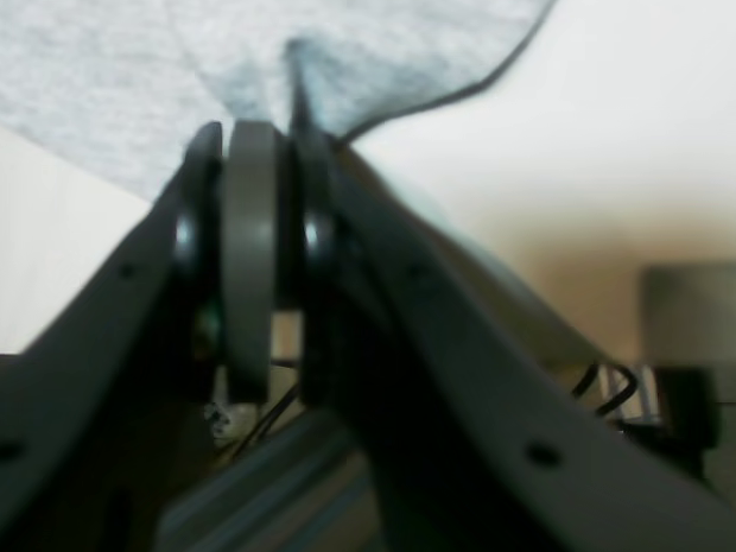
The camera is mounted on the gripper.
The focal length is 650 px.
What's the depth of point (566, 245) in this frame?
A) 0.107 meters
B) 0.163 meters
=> A) 0.107 meters
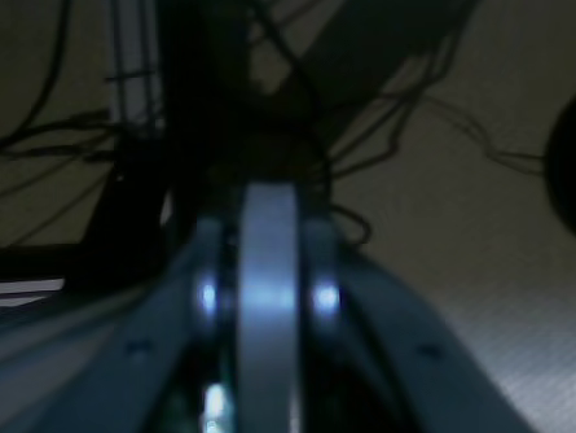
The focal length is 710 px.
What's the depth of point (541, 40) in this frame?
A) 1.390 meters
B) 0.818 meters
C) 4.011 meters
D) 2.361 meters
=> B) 0.818 meters
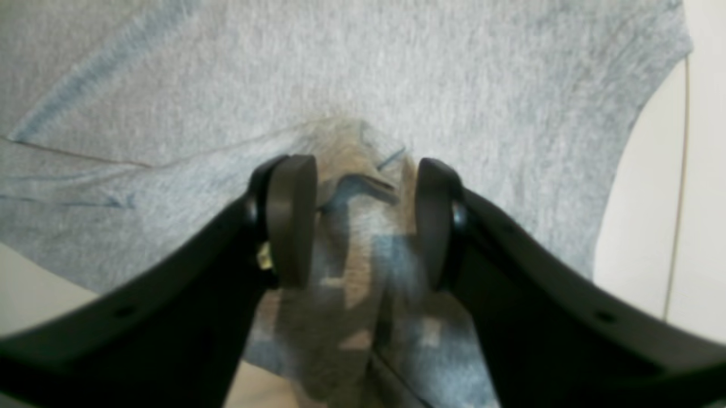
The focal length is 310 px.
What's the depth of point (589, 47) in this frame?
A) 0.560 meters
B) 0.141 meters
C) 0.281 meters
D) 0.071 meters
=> B) 0.141 meters
